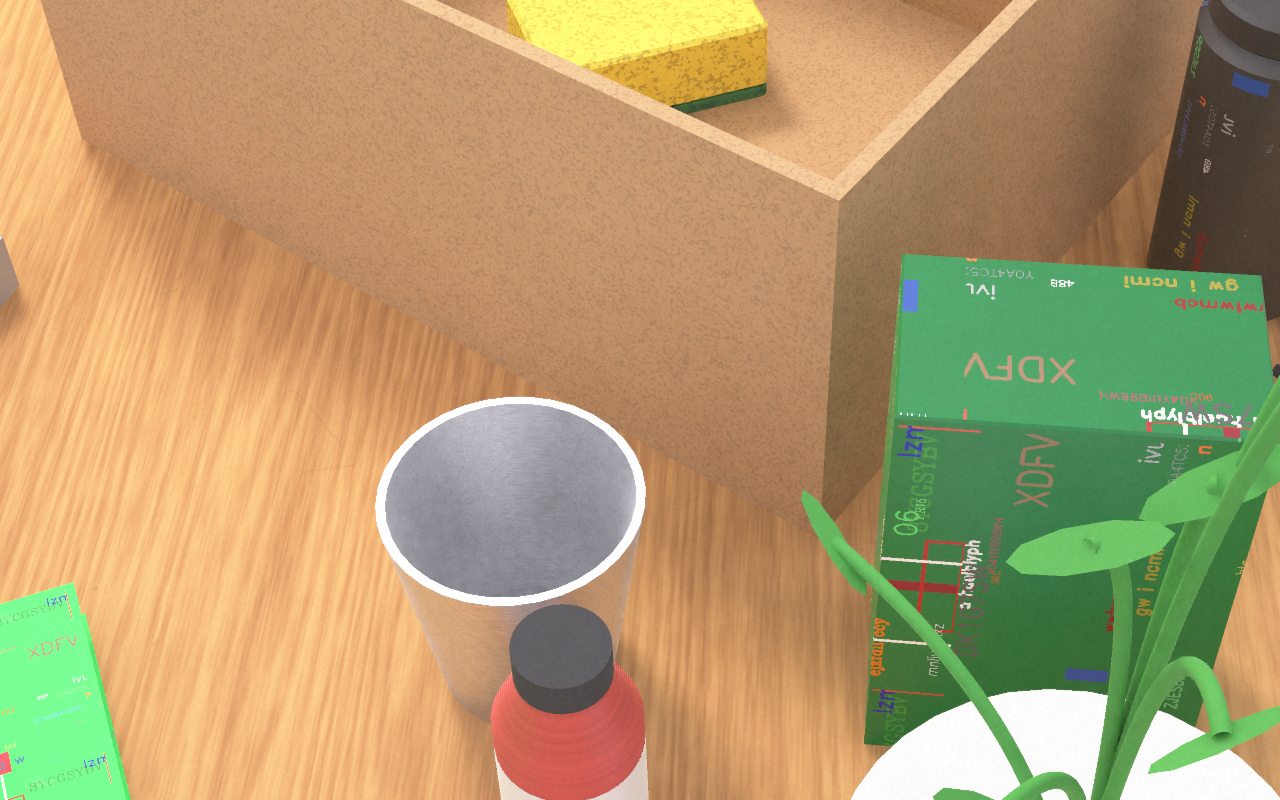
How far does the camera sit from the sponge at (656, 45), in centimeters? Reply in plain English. It's roughly 90.7 cm from the lens.
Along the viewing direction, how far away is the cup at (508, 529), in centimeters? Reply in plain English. 73.9 cm.
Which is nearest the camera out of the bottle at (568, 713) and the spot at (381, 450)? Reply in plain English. Going with the bottle at (568, 713).
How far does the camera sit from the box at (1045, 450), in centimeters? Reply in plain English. Roughly 59.1 cm from the viewpoint.
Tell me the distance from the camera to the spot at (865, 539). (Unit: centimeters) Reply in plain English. I'd estimate 77.4 cm.
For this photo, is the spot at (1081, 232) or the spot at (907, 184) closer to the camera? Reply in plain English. the spot at (907, 184)
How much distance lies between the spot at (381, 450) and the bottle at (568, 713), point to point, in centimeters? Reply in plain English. They're about 23.5 cm apart.
